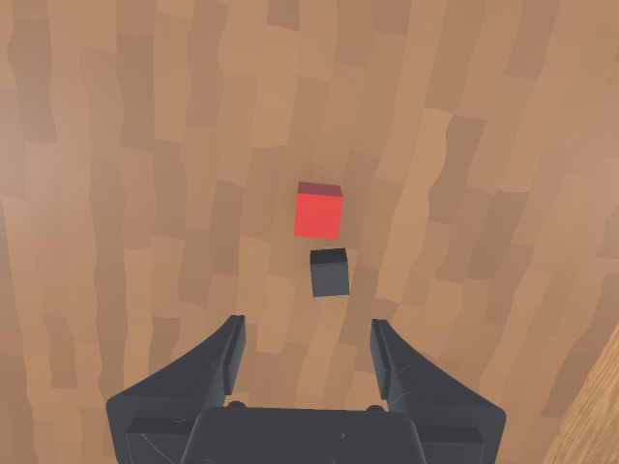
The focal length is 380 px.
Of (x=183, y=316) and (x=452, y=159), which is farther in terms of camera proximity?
(x=183, y=316)

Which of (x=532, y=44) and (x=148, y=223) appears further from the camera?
(x=148, y=223)

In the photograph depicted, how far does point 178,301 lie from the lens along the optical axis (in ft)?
0.909

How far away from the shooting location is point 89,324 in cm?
28.5

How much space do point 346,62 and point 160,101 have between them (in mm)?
111

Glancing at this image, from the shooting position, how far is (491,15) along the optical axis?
0.683 feet

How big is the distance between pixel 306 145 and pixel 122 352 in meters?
0.211

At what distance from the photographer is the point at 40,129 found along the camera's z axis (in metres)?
0.233

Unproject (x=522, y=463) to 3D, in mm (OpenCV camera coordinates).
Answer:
(186, 202, 335)

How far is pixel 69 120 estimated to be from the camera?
0.231m

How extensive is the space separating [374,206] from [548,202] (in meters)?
0.112

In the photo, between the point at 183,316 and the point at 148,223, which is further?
the point at 183,316

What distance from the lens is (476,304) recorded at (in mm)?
276

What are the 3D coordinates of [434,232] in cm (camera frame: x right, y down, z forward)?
(8.3, 0.0, 25.5)

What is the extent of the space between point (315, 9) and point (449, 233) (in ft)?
0.520

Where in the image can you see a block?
[329,273]

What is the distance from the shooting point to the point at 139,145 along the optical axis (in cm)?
23.6

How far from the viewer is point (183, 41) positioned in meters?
0.214

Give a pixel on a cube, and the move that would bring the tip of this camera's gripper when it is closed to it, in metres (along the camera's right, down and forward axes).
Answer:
(318, 210), offset (0.006, -0.051, 0.071)
